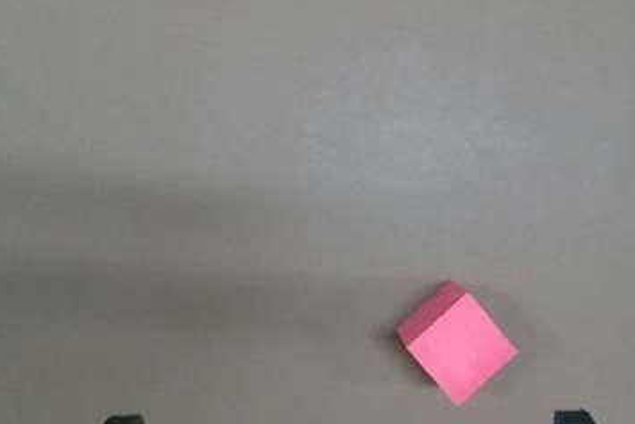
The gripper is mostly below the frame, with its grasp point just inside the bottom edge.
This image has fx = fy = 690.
Compute the distance from the fingertips to the pale pink block located at (451, 335). Give it in centimeters. Answer: 34.3 cm
